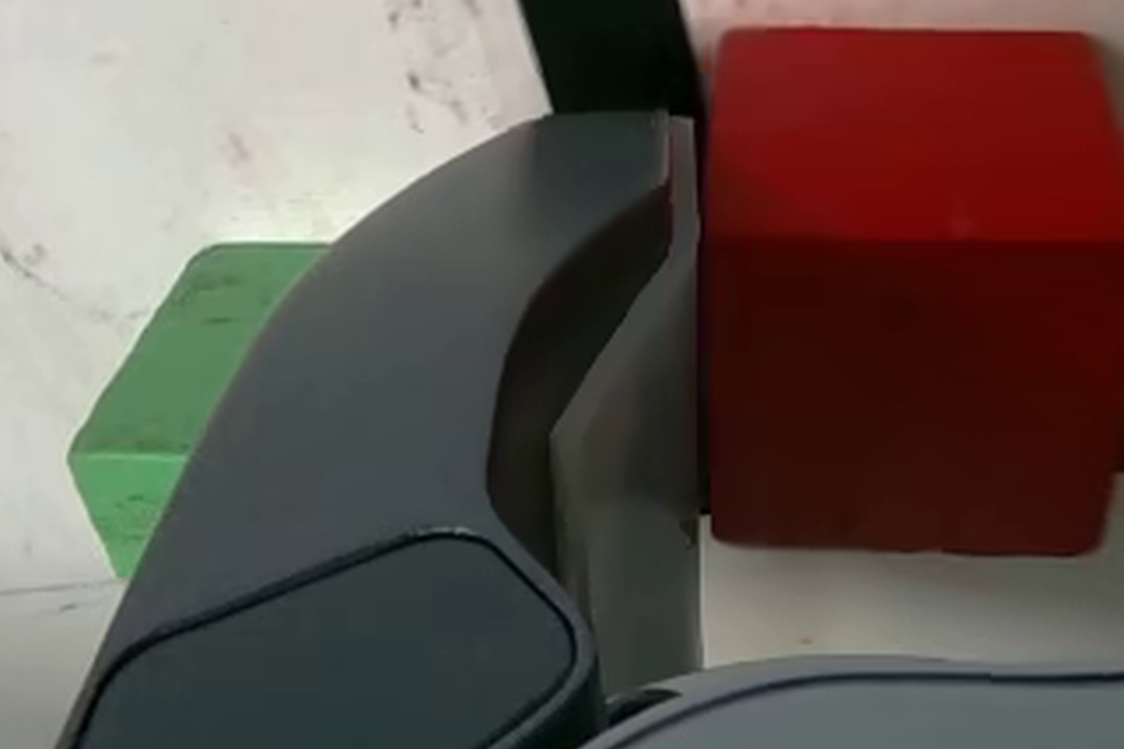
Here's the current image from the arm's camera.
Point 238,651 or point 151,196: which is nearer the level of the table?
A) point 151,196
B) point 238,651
A)
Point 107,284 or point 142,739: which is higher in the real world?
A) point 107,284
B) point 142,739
B)
